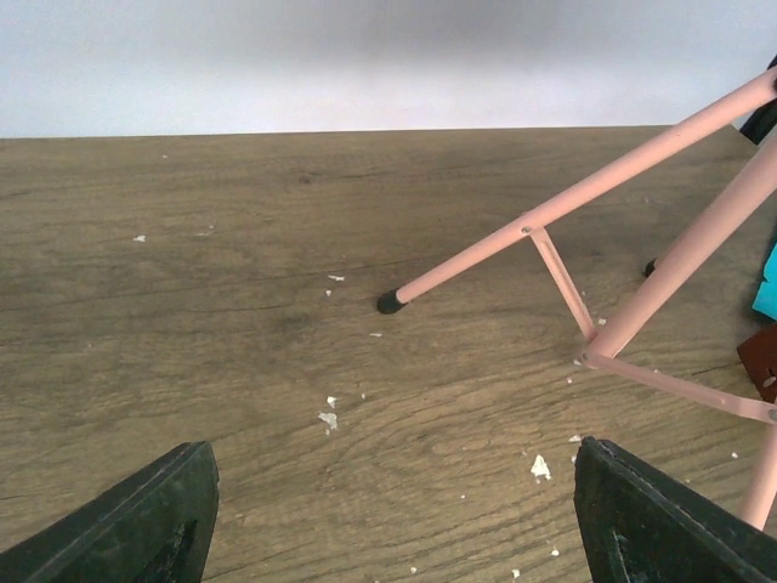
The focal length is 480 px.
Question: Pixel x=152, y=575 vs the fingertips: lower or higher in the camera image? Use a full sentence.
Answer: Pixel x=152, y=575 is lower in the camera image.

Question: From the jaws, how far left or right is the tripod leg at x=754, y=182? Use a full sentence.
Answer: Seen from the wrist camera, the tripod leg at x=754, y=182 is offset from the fingertips by 19.2 cm right.

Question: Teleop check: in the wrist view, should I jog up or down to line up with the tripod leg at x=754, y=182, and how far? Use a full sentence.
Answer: On the wrist cam picture, the tripod leg at x=754, y=182 is away from where the fingers aim, vertically, by 2.1 cm up.

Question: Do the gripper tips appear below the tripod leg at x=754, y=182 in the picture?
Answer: Yes.

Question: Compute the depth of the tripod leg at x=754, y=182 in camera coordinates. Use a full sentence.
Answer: The camera sees the tripod leg at x=754, y=182 at a depth of 25.1 cm.

